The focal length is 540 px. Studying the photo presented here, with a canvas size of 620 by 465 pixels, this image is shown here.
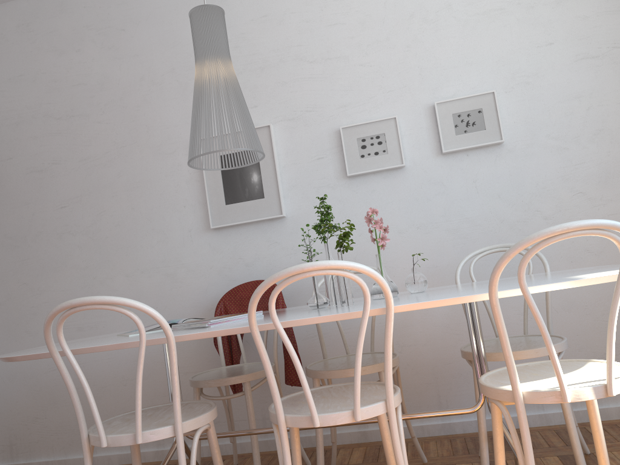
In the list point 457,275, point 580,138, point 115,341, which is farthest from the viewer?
point 580,138

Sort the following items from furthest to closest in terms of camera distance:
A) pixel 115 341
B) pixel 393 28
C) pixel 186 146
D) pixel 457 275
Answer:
1. pixel 186 146
2. pixel 393 28
3. pixel 457 275
4. pixel 115 341

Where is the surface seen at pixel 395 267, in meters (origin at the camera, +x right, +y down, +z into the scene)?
(0.45, 0.14, 2.86)

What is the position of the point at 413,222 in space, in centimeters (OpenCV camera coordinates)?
(55, -10, 286)

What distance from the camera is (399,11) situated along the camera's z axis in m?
2.93

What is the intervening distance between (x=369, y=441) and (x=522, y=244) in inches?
74.3

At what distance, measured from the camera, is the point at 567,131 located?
2732 millimetres

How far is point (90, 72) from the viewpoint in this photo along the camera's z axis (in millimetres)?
3267

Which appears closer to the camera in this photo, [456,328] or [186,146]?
[456,328]

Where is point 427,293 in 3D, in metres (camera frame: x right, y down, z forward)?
(0.41, 0.18, 1.86)

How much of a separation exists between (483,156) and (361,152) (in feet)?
2.08

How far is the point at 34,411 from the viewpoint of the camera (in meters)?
3.23

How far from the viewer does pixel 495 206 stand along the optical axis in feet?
9.12

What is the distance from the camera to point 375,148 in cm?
287

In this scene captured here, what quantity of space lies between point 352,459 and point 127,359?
4.67ft

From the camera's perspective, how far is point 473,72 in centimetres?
284

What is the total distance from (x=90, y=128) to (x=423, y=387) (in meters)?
2.45

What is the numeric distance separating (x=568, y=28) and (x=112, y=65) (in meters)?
2.57

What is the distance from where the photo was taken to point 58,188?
327cm

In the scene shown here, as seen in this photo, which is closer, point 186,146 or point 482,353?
point 482,353

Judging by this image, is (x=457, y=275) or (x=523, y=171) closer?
(x=457, y=275)

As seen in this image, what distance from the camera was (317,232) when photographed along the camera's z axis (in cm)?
202

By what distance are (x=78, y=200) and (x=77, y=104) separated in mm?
587
